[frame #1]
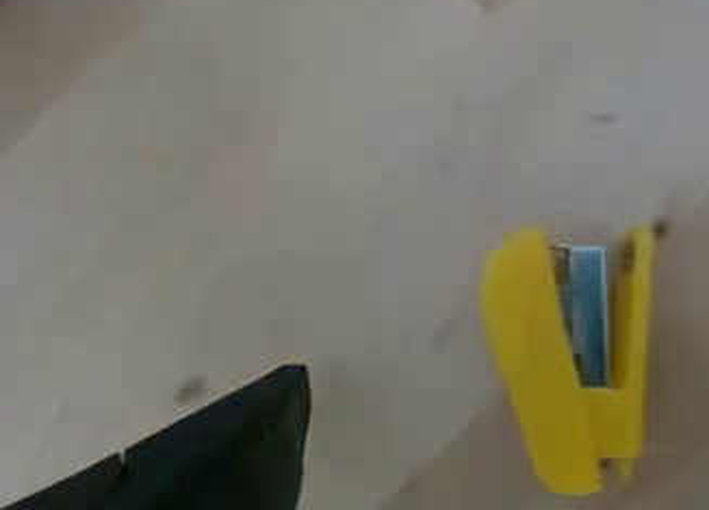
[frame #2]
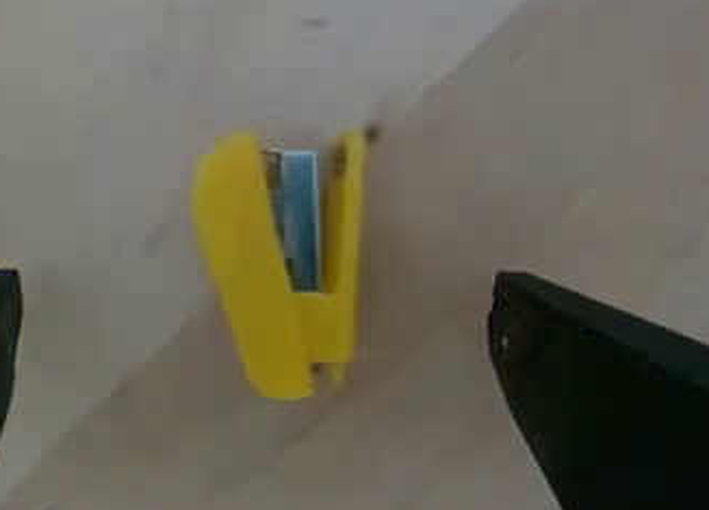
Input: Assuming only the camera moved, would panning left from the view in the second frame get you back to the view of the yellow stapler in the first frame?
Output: yes
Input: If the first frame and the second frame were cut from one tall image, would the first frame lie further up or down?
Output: up
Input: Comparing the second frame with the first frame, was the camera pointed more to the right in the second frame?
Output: yes
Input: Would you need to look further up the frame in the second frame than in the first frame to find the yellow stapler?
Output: yes
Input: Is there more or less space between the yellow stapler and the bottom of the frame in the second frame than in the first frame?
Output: more
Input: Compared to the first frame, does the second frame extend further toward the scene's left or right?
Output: right
